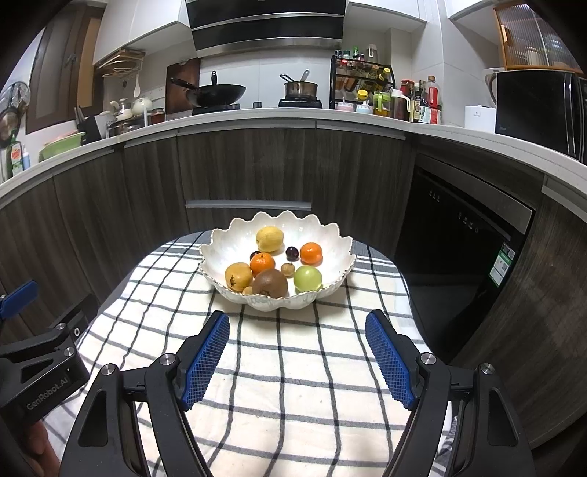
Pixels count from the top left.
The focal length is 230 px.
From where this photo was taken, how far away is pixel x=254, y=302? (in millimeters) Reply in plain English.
Pixel x=254, y=302 has a depth from the camera of 306 mm.
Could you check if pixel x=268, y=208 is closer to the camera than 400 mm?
Nope
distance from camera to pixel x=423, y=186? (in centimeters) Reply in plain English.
Pixel x=423, y=186 has a depth from the camera of 69.3 cm.
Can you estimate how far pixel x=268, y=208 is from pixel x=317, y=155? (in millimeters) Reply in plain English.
distance from pixel x=317, y=155 to pixel x=268, y=208 is roughly 308 mm
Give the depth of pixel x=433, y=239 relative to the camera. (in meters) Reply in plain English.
Looking through the camera, pixel x=433, y=239 is about 0.642 m away.
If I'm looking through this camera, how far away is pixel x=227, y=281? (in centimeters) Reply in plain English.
From the lens, pixel x=227, y=281 is about 37.2 cm away.
